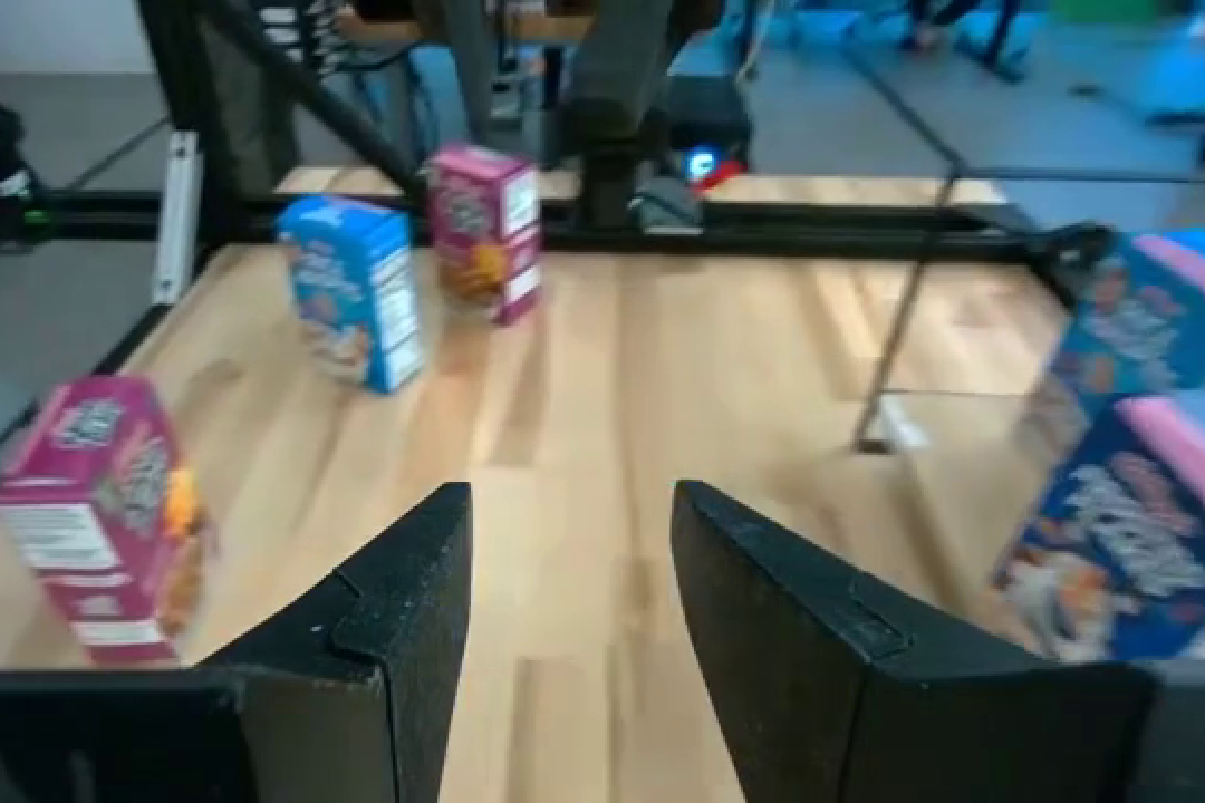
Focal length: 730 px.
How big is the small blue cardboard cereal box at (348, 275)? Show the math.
True size ≈ 12.3 cm
Edges: (340, 200), (361, 382)
Size in pixels = √((361 − 340)² + (382 − 200)²) = 183 px
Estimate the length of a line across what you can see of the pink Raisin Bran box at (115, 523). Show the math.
True size ≈ 7.7 cm
Edges: (38, 575), (188, 475)
Size in pixels = √((188 − 38)² + (575 − 475)²) = 180 px
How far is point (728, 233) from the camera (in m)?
0.65
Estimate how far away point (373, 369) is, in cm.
49.3
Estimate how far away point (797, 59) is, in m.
4.19
